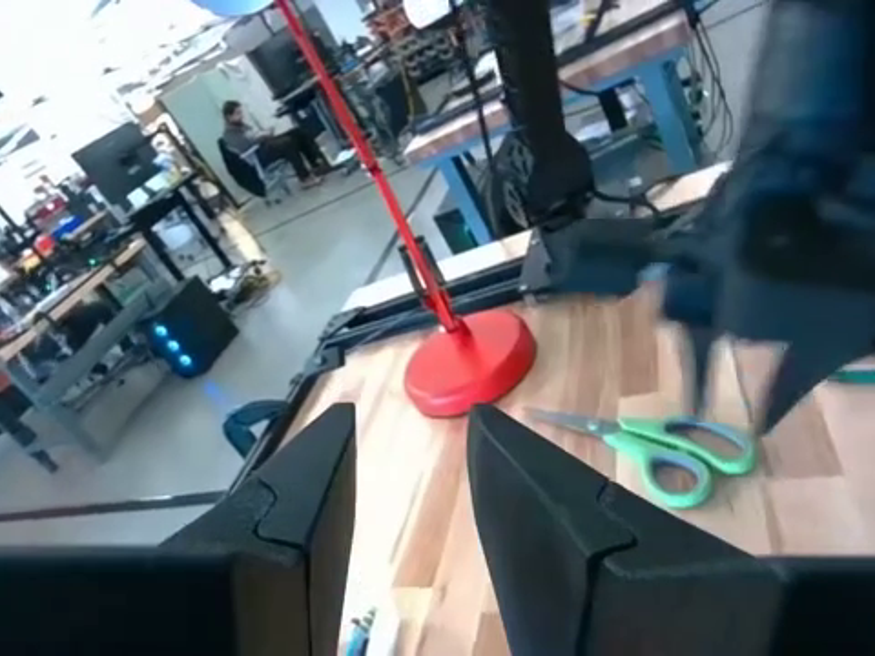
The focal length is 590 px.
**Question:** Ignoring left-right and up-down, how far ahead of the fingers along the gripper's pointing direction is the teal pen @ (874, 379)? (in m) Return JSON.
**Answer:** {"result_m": 0.266}

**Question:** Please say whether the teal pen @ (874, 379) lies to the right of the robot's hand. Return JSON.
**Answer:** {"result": true}

